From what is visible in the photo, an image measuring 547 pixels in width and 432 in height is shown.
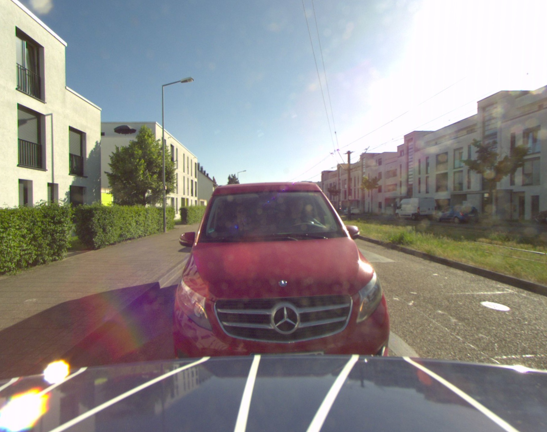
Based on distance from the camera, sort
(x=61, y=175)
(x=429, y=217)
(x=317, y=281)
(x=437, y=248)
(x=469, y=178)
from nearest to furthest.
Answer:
(x=317, y=281) → (x=437, y=248) → (x=61, y=175) → (x=429, y=217) → (x=469, y=178)

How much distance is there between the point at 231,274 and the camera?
2.50 metres

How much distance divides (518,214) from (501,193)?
5.27 m

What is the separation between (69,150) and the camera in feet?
44.4

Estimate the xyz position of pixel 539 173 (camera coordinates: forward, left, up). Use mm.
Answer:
(27262, -23586, 3833)

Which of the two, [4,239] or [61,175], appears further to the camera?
[61,175]

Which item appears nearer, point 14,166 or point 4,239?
point 4,239

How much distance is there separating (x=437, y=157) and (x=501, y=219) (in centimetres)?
1593

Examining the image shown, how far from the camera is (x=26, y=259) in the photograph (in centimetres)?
639

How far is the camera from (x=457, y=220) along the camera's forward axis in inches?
1036

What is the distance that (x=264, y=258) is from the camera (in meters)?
2.83

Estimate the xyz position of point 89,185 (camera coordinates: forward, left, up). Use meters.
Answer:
(14.92, 9.92, 1.63)

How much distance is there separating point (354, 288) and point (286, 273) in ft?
1.85

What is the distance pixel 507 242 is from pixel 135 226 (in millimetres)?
15347

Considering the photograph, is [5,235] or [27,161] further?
[27,161]

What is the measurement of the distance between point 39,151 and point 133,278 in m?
9.32

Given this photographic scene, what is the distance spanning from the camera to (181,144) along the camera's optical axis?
112 feet

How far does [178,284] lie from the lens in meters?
2.58

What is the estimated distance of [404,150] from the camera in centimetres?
4915

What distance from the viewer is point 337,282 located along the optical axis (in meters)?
2.42

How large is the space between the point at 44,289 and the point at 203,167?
221 feet

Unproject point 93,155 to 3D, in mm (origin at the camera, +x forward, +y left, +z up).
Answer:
(15279, 9947, 3330)

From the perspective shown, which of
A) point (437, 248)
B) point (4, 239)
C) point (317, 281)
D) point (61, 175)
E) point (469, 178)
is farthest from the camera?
point (469, 178)
